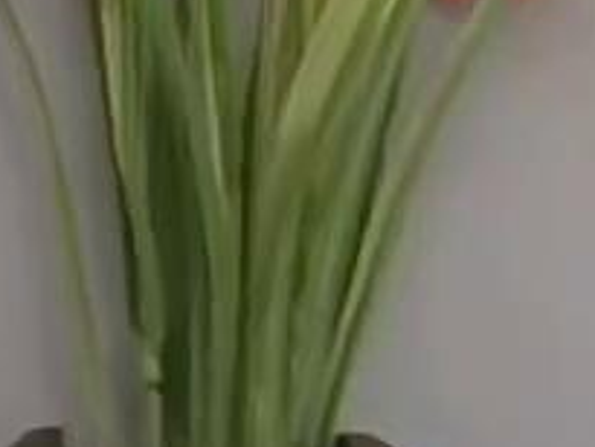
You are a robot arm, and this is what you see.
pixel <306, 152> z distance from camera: 12.1 cm.
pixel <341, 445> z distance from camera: 10.2 cm.
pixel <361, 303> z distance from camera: 11.9 cm.
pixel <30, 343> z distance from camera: 10.3 cm.
